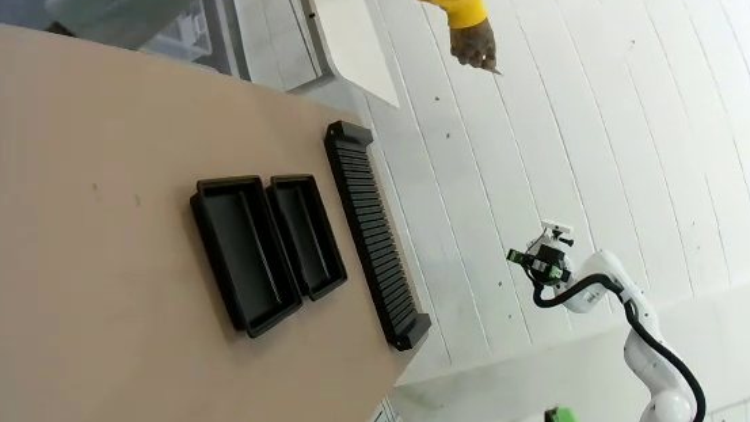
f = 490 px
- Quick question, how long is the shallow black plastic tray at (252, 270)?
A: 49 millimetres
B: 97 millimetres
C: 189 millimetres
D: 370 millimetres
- C
